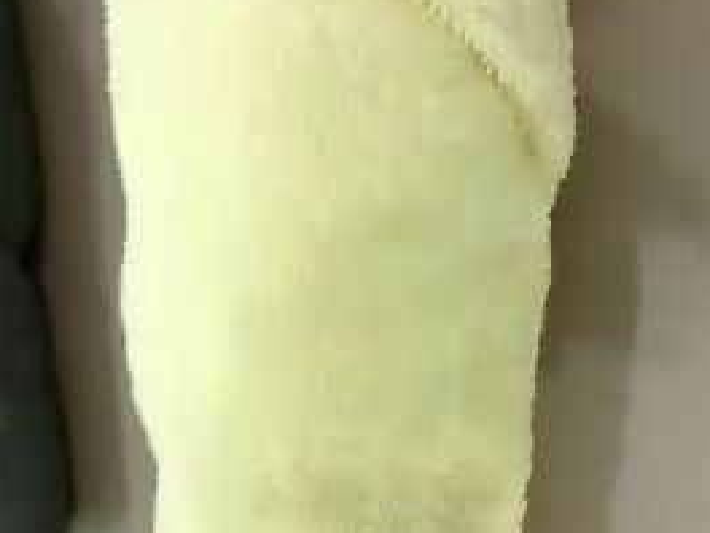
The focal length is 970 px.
What depth would a depth sensor at the camera report for the yellow towel at column 340, row 340? Round it.
0.14 meters

How far away from the viewer does point column 636, row 265 sit? Round it.
0.19 meters

What depth does the camera see point column 705, row 20 at? Round it.
0.16 meters

Taking 0.09 meters as the threshold, is point column 515, row 109 beyond it from the camera? (yes/no)
Yes

Please report the distance between the lens and point column 130, row 52. Round it.
0.14 meters

